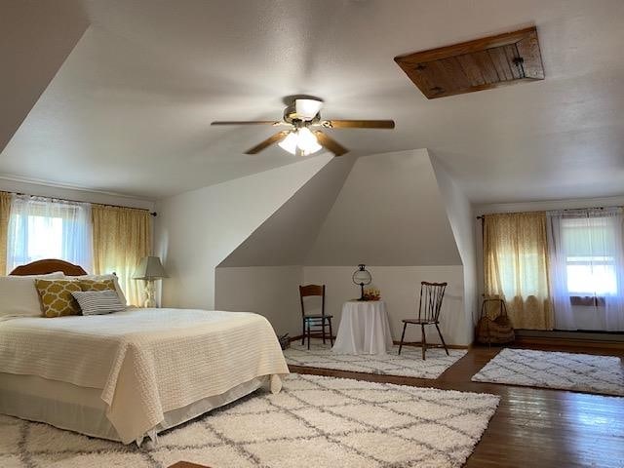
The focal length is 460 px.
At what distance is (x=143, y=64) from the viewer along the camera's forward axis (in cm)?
256

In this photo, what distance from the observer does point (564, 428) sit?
3109mm

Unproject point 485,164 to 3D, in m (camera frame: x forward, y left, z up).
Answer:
(5.16, -1.95, 0.79)

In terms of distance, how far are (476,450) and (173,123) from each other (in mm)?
3072

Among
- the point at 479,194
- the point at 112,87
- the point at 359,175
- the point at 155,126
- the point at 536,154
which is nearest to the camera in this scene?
the point at 112,87

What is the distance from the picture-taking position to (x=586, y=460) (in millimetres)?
2586

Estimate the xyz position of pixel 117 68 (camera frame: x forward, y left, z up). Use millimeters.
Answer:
(2594, 1102, 936)

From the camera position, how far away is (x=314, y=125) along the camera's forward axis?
3459 millimetres

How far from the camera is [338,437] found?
117 inches

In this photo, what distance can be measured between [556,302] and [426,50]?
19.0ft

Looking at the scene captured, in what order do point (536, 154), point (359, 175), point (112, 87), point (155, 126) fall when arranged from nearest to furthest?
point (112, 87), point (155, 126), point (536, 154), point (359, 175)

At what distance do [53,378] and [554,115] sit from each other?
4.16 meters

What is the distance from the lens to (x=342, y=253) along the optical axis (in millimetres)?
6848

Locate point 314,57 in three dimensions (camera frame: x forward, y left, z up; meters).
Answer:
(2.58, -0.01, 1.00)

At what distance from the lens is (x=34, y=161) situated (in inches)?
166

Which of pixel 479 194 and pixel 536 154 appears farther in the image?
pixel 479 194

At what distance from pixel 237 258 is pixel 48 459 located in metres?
3.28

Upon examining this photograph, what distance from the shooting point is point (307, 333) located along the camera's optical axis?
6562 millimetres

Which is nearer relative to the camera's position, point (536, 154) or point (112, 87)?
point (112, 87)

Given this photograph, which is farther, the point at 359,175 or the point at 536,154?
the point at 359,175

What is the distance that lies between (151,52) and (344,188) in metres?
3.67

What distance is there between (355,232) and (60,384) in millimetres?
4184

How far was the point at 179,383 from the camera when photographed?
3.12 metres
